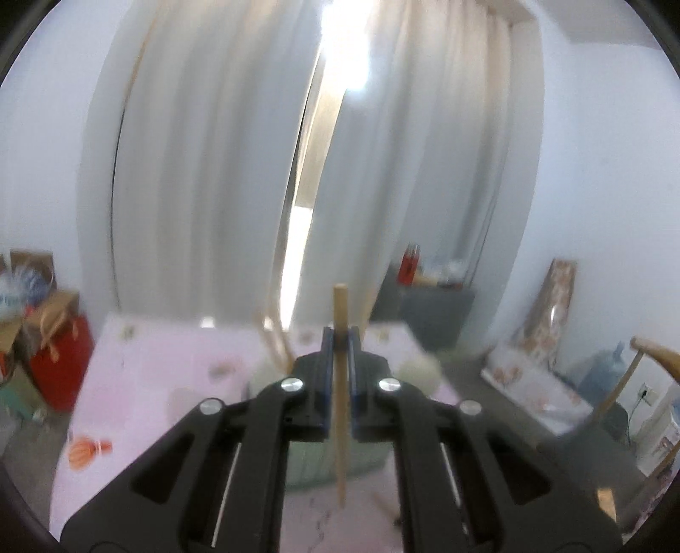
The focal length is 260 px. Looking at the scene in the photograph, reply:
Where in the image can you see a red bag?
[55, 357]

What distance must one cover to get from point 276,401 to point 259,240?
3.525 ft

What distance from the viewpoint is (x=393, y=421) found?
0.244 feet

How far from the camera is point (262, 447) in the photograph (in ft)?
0.193

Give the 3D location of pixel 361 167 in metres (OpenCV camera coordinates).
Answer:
(0.098, -0.520, 1.157)

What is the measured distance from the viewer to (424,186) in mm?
1347

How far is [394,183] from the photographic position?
1.252 meters

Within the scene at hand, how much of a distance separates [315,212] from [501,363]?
4.661 ft

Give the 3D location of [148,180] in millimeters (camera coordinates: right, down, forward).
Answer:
(-773, -394, 793)

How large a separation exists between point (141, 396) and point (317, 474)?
0.297 metres

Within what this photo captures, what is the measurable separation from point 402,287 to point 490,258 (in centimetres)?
79.0

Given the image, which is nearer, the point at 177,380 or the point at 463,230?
the point at 177,380

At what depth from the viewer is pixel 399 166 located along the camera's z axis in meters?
1.221

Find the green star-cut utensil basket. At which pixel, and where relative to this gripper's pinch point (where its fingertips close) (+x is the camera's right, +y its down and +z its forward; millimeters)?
(323, 464), offset (-19, 176, 114)

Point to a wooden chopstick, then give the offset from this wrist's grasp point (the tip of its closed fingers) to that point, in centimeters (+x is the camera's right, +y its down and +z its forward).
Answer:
[340,409], offset (0.0, 3.1, -0.9)

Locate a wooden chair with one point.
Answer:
(661, 354)

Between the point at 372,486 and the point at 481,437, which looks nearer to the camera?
the point at 481,437

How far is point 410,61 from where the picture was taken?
101.1cm

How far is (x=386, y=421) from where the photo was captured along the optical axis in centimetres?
7.5

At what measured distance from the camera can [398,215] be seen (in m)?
1.292

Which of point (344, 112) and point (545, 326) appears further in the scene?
point (545, 326)
